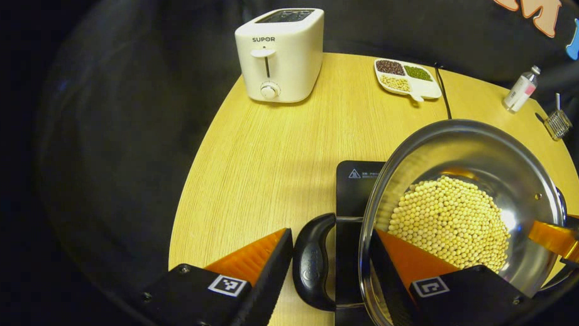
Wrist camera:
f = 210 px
Input: Figure out whether the white toaster at column 280, row 54 or the black induction cooktop at column 350, row 215 is nearer the camera.
Output: the black induction cooktop
Input: How far does the camera sit from point column 232, row 32?
Output: approx. 40.2 cm
Input: what is distance of point column 475, row 129 to the camera
Output: approx. 12.5 cm
Input: Give me the range from the camera to point column 503, row 160.
Output: approx. 12.4 cm
Input: Is it the case that point column 385, row 241 is closer to the camera than point column 180, row 106? Yes or no?
Output: yes
